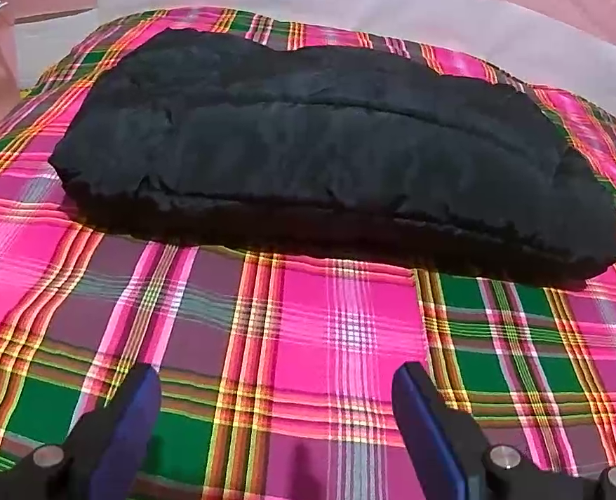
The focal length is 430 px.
From the camera, how far is the spot at pixel x=482, y=125? Use cm.
31.4
How far is the black padded garment at x=336, y=160 from me, looking through this camera? Use cm.
28.3
Estimate the distance from the camera to the spot at pixel x=300, y=98. Use cm.
29.5
Determine whether the spot at pixel x=186, y=44 is positioned at a distance of less than 70 cm from the camera. Yes or no?
Yes.
i need the depth for the spot at pixel x=46, y=300
Use cm.
23.7
Which is nearer to the camera, would you say: the spot at pixel x=57, y=220 or the spot at pixel x=250, y=465?
spot at pixel x=250, y=465
camera to the spot at pixel x=458, y=336 distance pls
Use cm.
29.3
